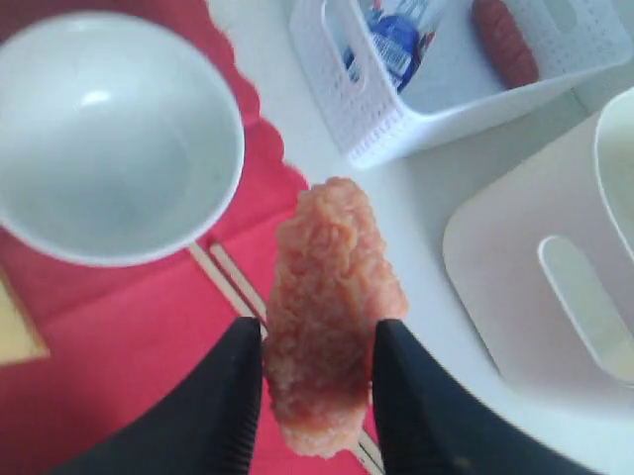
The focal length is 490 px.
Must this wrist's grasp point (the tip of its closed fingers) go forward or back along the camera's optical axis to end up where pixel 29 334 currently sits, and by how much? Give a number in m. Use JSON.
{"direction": "forward", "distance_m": 0.105}

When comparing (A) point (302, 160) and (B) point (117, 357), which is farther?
(A) point (302, 160)

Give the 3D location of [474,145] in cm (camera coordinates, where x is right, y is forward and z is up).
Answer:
(12.8, 39.5, 5.8)

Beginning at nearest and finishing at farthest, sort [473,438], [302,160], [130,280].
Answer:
[473,438]
[130,280]
[302,160]

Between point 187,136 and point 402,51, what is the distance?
15.2 cm

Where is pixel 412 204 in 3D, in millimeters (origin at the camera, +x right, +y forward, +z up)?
(72, 359, 10)

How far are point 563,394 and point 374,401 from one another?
0.254 metres

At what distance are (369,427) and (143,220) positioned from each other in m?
0.233

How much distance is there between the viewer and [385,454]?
0.065 metres

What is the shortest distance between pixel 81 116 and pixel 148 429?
0.837ft

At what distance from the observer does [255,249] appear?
303 millimetres

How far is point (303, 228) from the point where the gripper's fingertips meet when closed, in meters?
0.032

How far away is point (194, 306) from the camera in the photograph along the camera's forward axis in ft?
0.925

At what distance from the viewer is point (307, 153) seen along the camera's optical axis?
1.125ft

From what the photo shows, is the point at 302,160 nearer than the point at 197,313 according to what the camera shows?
No

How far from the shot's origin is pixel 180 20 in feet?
1.092

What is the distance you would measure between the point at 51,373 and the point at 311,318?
0.200m

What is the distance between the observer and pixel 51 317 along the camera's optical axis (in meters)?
0.257

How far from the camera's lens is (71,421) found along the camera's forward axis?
24.6cm

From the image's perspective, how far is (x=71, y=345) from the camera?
0.257 meters

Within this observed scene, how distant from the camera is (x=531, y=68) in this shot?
1.321ft

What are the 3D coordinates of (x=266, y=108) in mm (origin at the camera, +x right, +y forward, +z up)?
(-33, 343, 77)

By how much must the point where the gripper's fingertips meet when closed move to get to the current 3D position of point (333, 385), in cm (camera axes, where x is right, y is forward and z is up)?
(0.2, -3.5, 0.5)

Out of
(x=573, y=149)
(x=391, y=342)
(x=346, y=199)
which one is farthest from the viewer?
(x=573, y=149)

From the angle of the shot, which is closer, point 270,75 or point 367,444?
point 367,444

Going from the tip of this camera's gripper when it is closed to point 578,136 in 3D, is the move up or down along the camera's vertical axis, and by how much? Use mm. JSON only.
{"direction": "up", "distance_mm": 74}

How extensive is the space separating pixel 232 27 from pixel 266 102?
0.062 meters
